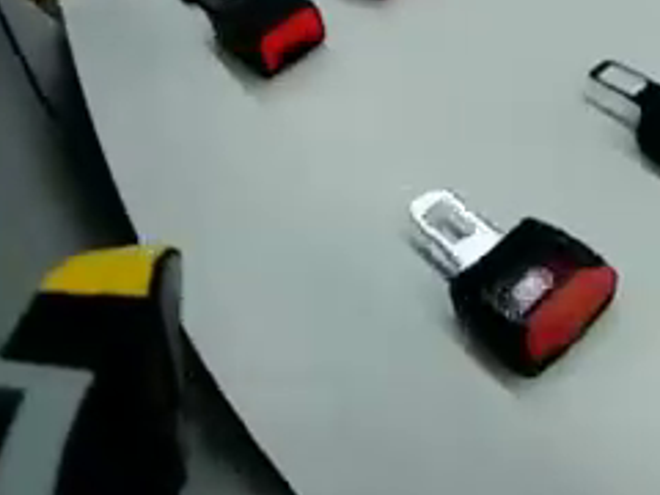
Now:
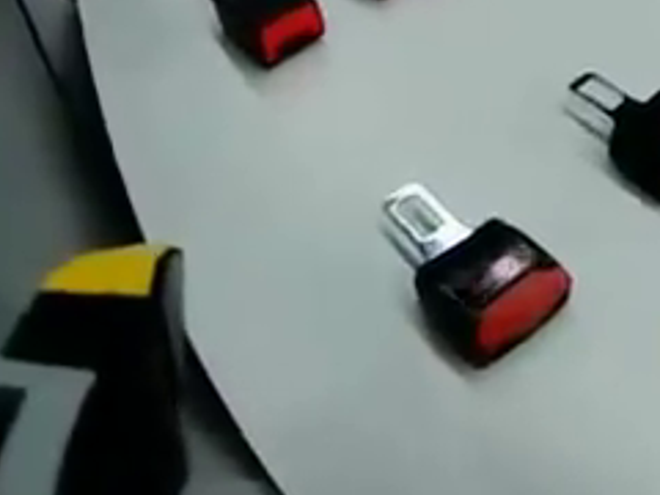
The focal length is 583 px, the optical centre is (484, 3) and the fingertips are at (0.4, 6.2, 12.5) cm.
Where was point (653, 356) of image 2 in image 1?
out of view
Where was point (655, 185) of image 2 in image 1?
out of view
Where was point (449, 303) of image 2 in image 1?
[492, 312]
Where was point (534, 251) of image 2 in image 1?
[577, 249]
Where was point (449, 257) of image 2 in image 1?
[485, 263]
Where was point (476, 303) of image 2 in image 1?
[521, 309]
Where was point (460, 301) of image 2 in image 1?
[504, 309]
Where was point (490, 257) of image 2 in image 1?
[531, 259]
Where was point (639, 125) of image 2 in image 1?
out of view
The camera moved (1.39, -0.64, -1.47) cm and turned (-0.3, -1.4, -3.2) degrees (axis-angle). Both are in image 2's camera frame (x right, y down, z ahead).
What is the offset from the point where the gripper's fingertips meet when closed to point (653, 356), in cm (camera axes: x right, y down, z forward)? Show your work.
Match in image 1: out of view, so can't triangulate
Depth ≈ 19.8 cm
Right of the camera ≈ 6.8 cm
Down from the camera ≈ 14.3 cm
Offset = (right, down, depth) - fingertips = (6.8, 14.3, 19.8) - (0.4, 6.2, 12.5) = (6.4, 8.1, 7.3) cm
Is that point where the fingertips would close? no
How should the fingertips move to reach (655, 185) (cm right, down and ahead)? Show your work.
Match in image 1: out of view, so can't triangulate
Depth ≈ 26.3 cm
Right of the camera ≈ 8.3 cm
Down from the camera ≈ 8.8 cm
Offset = (right, down, depth) - fingertips = (8.3, 8.8, 26.3) - (0.4, 6.2, 12.5) = (7.9, 2.6, 13.8) cm
Is that point where the fingertips would close? no
